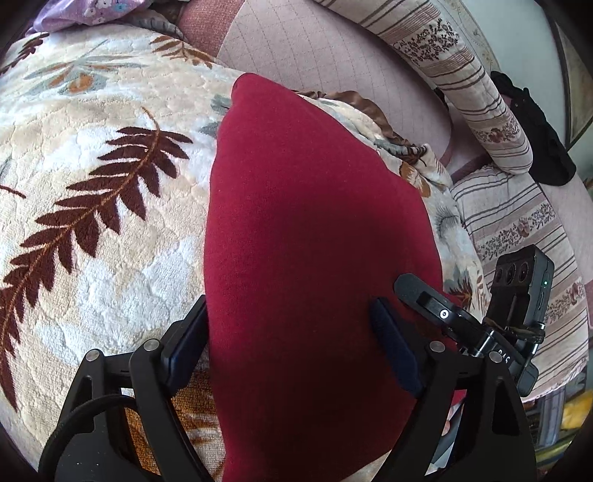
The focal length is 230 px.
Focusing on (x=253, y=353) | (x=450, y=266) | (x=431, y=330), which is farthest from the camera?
(x=450, y=266)

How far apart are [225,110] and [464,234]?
0.573 m

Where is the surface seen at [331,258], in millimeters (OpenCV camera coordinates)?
(19, 8, 113)

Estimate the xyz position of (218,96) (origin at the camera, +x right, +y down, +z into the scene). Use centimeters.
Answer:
(-8.1, -15.8, 20.1)

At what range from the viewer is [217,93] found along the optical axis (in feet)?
0.667

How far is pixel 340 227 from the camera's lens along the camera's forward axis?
0.122 metres

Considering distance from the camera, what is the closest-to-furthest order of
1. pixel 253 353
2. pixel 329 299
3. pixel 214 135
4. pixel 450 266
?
pixel 253 353 → pixel 329 299 → pixel 214 135 → pixel 450 266

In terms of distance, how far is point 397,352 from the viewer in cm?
7.8

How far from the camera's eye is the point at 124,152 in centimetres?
11.4

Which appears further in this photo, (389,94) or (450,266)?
(389,94)

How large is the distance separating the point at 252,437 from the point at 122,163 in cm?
16.7

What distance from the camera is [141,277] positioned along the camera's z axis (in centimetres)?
9.6

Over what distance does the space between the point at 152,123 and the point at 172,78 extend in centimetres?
9.6

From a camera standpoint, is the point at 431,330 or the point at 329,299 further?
the point at 431,330

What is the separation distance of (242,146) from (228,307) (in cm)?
8.5

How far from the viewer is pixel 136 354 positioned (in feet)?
0.198

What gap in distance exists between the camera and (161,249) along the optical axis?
0.109 metres

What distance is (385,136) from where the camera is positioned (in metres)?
0.394

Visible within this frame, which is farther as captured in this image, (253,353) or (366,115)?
(366,115)

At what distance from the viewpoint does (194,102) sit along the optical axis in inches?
6.96

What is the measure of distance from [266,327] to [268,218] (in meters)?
0.048

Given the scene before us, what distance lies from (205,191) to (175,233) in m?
0.036

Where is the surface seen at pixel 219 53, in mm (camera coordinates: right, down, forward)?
(-118, -302, 259)
